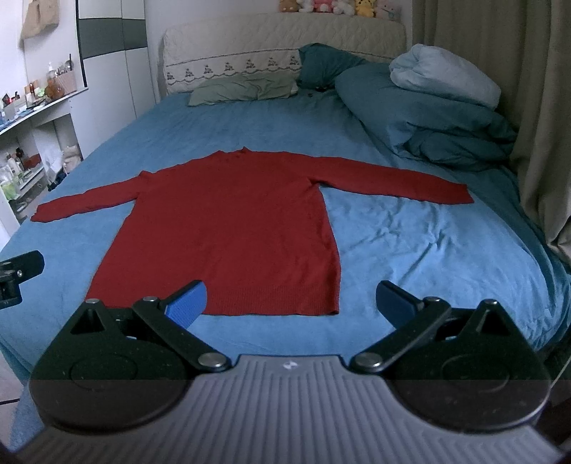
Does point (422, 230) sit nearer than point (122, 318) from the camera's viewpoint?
No

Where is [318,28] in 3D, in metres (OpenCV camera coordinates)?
(0.203, -1.435, 1.524)

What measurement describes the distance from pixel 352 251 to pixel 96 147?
4.602 ft

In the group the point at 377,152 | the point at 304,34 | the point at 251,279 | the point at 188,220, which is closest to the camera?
the point at 251,279

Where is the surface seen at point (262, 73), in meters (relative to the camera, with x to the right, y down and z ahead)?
(-0.196, -1.064, 1.624)

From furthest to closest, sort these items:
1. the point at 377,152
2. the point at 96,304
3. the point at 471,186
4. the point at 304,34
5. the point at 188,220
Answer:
1. the point at 304,34
2. the point at 377,152
3. the point at 471,186
4. the point at 188,220
5. the point at 96,304

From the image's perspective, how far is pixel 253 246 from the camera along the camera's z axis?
0.405 meters

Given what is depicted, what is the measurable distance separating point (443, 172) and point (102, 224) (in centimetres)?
89.9

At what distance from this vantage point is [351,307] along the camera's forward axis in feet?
1.066

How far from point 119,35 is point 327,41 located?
1.446 metres

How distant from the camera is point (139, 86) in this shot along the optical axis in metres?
1.511

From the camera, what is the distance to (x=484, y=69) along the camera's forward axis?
0.746 m

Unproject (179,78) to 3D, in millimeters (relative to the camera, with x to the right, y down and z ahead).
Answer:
(-851, -1135, 1682)

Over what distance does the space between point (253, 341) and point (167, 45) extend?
217.9cm

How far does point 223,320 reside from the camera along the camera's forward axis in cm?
30.7

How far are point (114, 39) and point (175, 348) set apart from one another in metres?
1.862

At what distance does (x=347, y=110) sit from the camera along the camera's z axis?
4.131ft

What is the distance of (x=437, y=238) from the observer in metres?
0.439

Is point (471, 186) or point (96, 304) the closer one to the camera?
point (96, 304)

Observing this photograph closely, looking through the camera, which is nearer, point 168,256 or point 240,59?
point 168,256

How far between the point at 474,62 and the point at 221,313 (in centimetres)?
133.0

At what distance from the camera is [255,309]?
318 millimetres

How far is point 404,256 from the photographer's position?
0.400m
